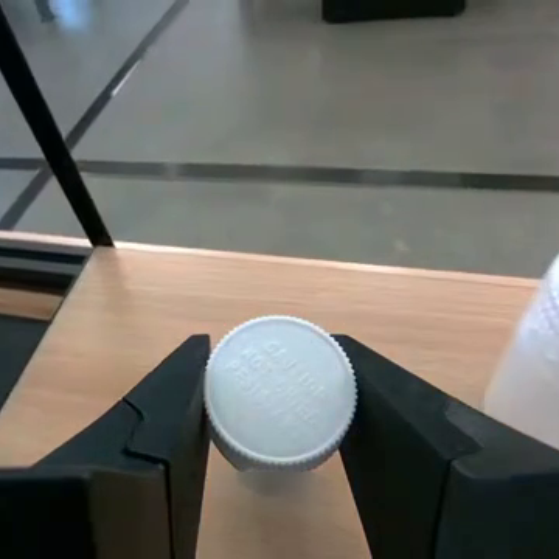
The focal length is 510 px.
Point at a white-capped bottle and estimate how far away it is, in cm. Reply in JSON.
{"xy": [281, 393], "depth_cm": 8.6}
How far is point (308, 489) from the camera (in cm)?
14.0
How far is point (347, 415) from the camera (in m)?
0.08
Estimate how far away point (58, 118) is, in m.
2.11
